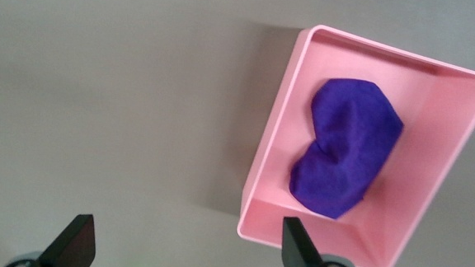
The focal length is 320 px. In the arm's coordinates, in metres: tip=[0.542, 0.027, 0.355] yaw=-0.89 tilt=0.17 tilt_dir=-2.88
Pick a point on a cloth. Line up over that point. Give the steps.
Cloth: pixel (358, 127)
Spot straight below the gripper: (220, 84)
Error right in the picture ≈ 0.213 m
Error up in the picture ≈ -0.061 m
Picture right, in the arm's axes = (cos(yaw), sin(yaw)) = (cos(-0.89), sin(-0.89)) = (0.629, -0.777)
Picture up, in the arm's axes = (-sin(yaw), cos(yaw)) = (0.777, 0.629)
Move = error right × picture right + error up × picture up = 0.213 × (0.629, -0.777) + (-0.061) × (0.777, 0.629) = (0.087, -0.204) m
New position = tip + move = (0.542, 0.027) + (0.087, -0.204) = (0.629, -0.177) m
Length of the move = √(0.087² + (-0.204)²) = 0.222 m
Lined up before the move (within 0.02 m)? 0.222 ≥ 0.02, so no
